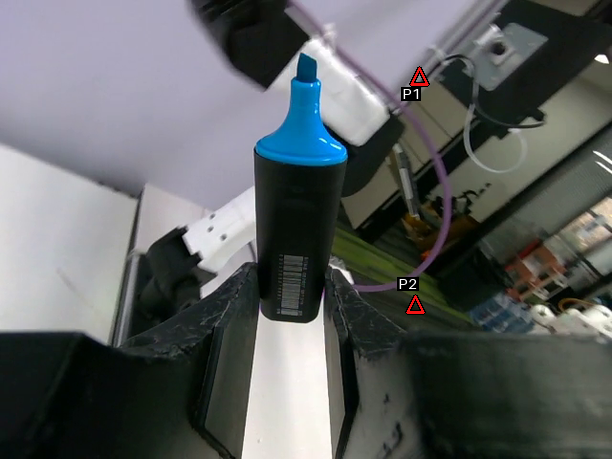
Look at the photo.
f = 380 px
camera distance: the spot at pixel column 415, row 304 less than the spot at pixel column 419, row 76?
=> No
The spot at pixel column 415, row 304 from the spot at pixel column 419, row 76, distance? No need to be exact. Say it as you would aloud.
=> Two hundred ninety-nine centimetres
